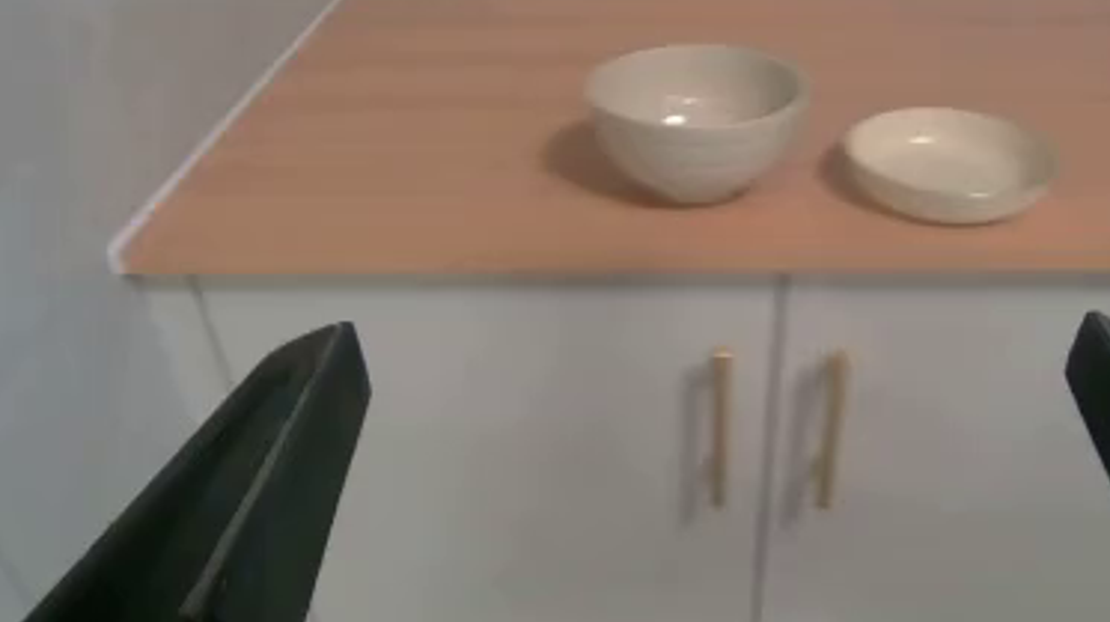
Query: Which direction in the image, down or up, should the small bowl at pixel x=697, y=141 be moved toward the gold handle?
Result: down
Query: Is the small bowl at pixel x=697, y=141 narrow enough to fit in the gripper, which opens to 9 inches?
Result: yes
